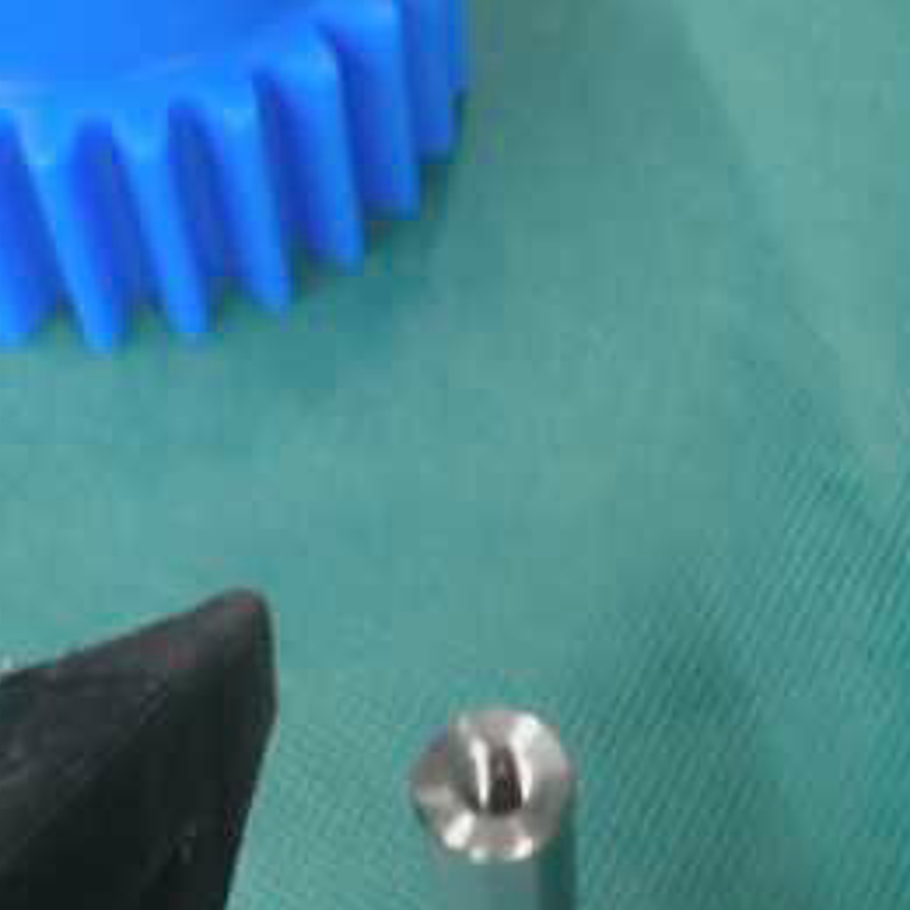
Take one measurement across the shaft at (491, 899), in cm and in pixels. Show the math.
Physical size ≈ 1.1 cm
Edges: (430, 901), (574, 898)
Apparent size = √((574 − 430)² + (901 − 898)²) = 144 px
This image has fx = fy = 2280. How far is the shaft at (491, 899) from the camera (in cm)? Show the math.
Distance = focal length × physical size ÷ apparent size = 2280 × 1.1 ÷ 144 = 17.4 cm
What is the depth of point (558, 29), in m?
0.271
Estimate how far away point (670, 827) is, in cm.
21.6
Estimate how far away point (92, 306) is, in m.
0.238
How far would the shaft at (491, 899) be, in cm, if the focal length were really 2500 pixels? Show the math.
Distance = focal length × physical size ÷ apparent size = 2500 × 1.1 ÷ 144 = 19.1 cm
